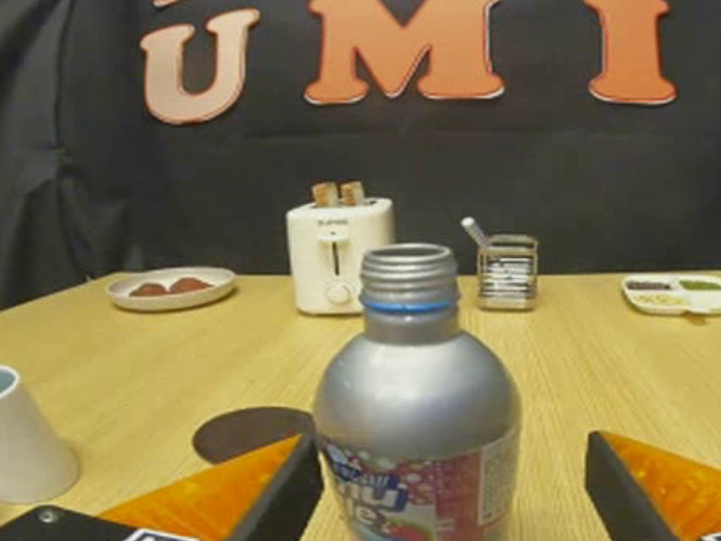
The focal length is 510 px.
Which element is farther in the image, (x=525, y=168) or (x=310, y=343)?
(x=525, y=168)

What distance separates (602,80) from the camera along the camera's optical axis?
32.61 inches

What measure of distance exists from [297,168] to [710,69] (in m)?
0.87

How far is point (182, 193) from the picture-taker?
3.697 ft

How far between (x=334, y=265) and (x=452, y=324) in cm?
54.5

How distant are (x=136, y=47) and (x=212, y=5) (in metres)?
0.25

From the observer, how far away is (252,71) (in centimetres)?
102.5

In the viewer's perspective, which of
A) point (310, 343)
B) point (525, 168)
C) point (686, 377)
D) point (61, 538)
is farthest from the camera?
point (525, 168)

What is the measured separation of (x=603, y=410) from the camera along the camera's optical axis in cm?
37.2

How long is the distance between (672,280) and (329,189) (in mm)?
575

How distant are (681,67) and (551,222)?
0.45 meters

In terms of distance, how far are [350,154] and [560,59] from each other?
0.47 metres

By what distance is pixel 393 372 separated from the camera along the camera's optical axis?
0.16 meters

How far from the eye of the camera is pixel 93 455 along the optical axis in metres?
0.33

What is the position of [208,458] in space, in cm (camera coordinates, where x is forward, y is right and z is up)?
(34.4, -11.7, -15.8)

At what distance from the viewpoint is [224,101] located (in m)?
1.06

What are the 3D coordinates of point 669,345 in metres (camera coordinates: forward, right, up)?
(0.491, 0.338, -0.100)

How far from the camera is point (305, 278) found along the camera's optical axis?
0.72 m

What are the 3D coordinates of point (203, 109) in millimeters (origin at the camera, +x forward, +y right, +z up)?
(1074, -367, 408)

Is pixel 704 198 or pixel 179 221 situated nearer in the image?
pixel 704 198

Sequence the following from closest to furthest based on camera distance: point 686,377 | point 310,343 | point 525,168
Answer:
point 686,377 < point 310,343 < point 525,168

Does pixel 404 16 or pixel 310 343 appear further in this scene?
pixel 404 16

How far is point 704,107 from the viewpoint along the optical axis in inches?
30.45
